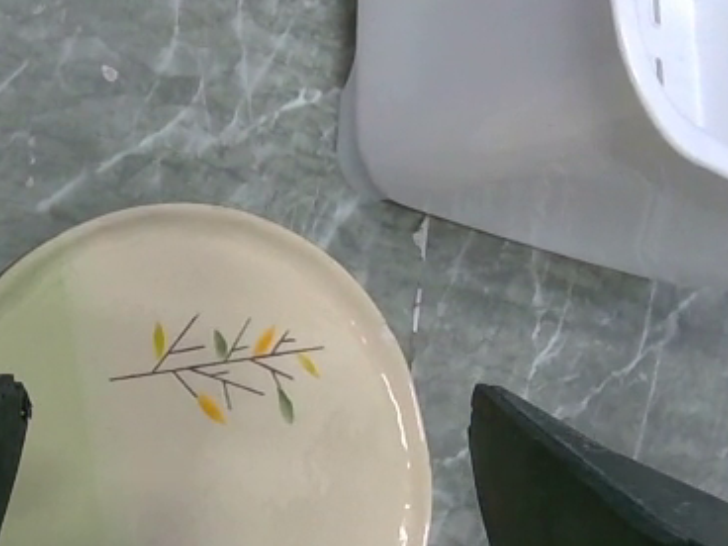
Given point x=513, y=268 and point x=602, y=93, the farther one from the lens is point x=513, y=268.
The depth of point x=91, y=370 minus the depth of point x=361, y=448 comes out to -7 cm.
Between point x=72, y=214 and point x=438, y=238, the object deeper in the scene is point x=438, y=238.
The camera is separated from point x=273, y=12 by 37 cm.
